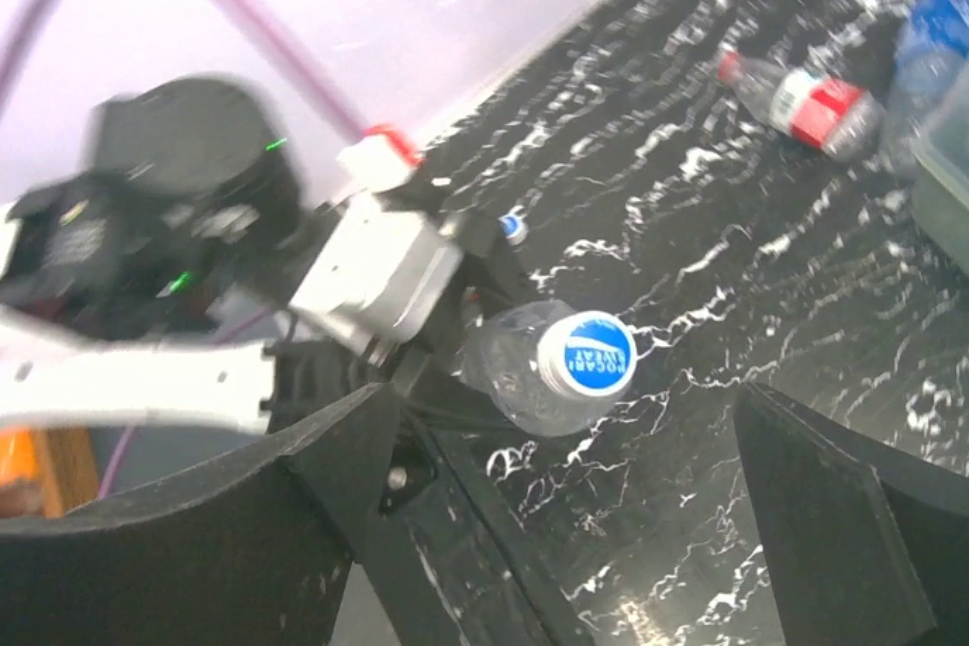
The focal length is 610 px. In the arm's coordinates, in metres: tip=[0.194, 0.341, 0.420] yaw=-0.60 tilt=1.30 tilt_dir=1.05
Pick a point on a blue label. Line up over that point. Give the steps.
Blue label: at (599, 358)
Going straight down, the gripper lands at: (706, 526)
Error right in the picture ≈ -0.004 m
Error up in the picture ≈ 0.027 m
Picture right, in the arm's axes = (cos(yaw), sin(yaw)) = (cos(-0.60), sin(-0.60)) = (0.825, -0.565)
Picture up, in the arm's axes = (-sin(yaw), cos(yaw)) = (0.565, 0.825)
Move = error right × picture right + error up × picture up = -0.004 × (0.825, -0.565) + 0.027 × (0.565, 0.825) = (0.012, 0.025) m
Goal = tip + move = (0.194, 0.341) + (0.012, 0.025) = (0.206, 0.366) m
Length of the move = √(0.012² + 0.025²) = 0.028 m
Lined up before the move (within 0.02 m)? 0.028 ≥ 0.02, so no
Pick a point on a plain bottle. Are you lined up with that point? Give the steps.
Plain bottle: at (548, 358)
Going straight down, the gripper lands at: (706, 526)
Error right in the picture ≈ -0.023 m
Error up in the picture ≈ 0.029 m
Picture right, in the arm's axes = (cos(yaw), sin(yaw)) = (cos(-0.60), sin(-0.60)) = (0.825, -0.565)
Picture up, in the arm's axes = (-sin(yaw), cos(yaw)) = (0.565, 0.825)
Move = error right × picture right + error up × picture up = -0.023 × (0.825, -0.565) + 0.029 × (0.565, 0.825) = (-0.003, 0.037) m
Goal = tip + move = (0.194, 0.341) + (-0.003, 0.037) = (0.191, 0.378) m
Length of the move = √((-0.003)² + 0.037²) = 0.037 m
Lined up (within 0.02 m)? 0.037 ≥ 0.02, so no
